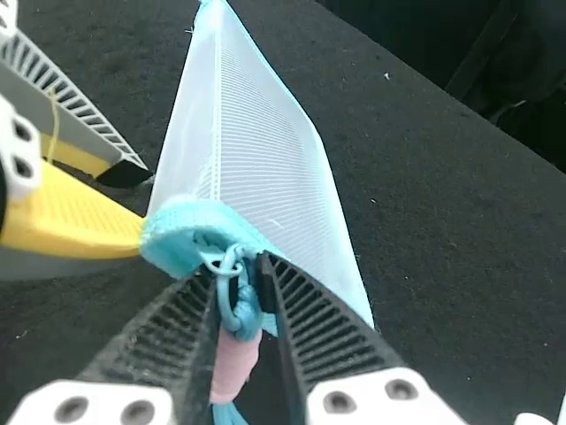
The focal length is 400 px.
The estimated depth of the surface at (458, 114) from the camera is 40.5 centimeters.
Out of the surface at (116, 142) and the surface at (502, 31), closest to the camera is the surface at (116, 142).
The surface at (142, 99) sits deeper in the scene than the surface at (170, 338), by 21.4 centimeters.
